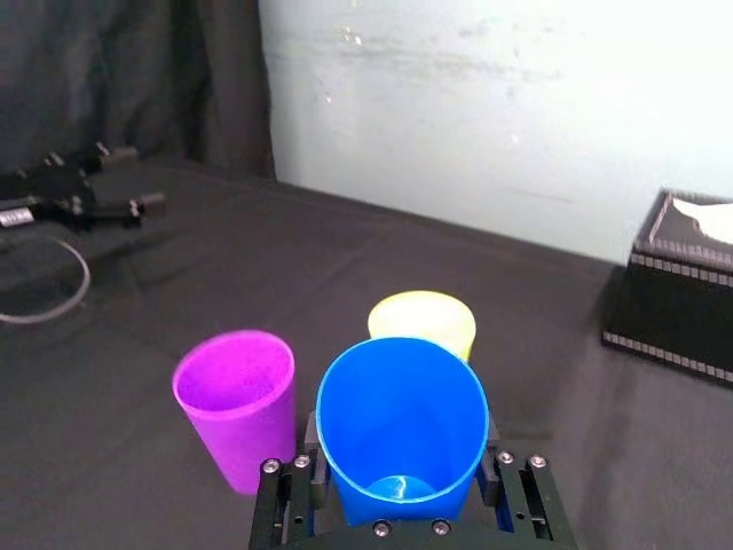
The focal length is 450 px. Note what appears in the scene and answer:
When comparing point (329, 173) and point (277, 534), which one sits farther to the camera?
point (329, 173)

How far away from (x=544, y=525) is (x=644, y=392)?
9.45 inches

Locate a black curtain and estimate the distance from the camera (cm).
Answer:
(127, 80), 77.7 cm

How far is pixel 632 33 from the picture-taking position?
58.6cm

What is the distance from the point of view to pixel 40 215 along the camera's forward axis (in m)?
0.369

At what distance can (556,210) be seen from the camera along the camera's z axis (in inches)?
29.70

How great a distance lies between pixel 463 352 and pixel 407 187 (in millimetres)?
701

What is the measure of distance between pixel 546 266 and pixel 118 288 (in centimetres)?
45.3

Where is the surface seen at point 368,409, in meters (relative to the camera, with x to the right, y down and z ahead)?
(-0.001, 0.052, 0.185)

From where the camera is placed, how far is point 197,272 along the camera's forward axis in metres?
0.495

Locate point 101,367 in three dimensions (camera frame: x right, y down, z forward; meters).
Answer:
(-0.223, 0.070, 0.370)

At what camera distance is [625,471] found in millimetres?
274

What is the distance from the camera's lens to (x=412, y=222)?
577 mm

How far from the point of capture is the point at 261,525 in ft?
0.442

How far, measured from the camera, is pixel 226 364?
0.885 ft

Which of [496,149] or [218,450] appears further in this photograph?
[496,149]

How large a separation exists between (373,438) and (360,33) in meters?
0.817

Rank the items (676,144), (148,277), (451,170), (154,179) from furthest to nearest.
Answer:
(451,170)
(154,179)
(676,144)
(148,277)
